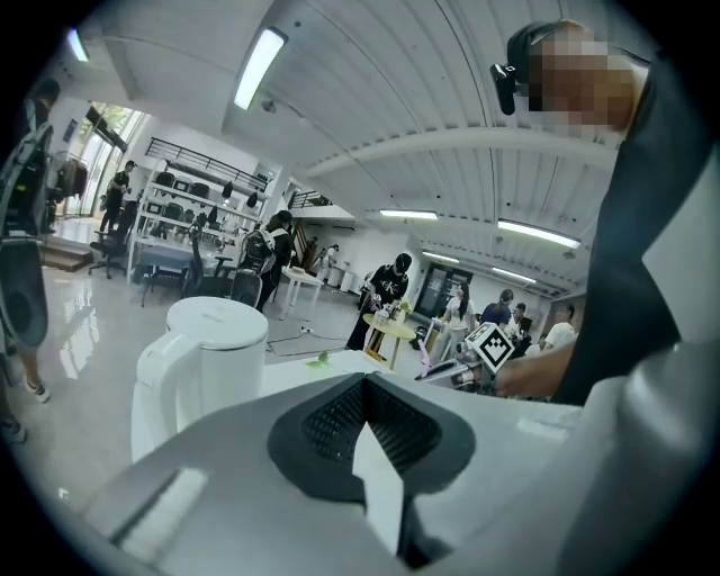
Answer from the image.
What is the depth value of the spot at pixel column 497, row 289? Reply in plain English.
Maybe 393 cm.
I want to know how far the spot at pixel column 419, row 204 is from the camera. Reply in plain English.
The camera is 307 cm from the spot at pixel column 419, row 204.
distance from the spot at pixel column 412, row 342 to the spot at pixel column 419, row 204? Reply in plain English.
roughly 286 cm
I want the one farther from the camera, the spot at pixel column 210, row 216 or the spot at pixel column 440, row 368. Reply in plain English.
That would be the spot at pixel column 210, row 216.
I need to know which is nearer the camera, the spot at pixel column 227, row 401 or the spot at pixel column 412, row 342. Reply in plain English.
The closer one is the spot at pixel column 227, row 401.
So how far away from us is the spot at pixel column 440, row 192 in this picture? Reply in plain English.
Close to 244 cm.
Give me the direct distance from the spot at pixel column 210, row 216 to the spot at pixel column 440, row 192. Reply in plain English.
The distance is about 357 cm.
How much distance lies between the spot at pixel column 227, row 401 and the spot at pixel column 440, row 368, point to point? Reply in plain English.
The distance is about 37 cm.
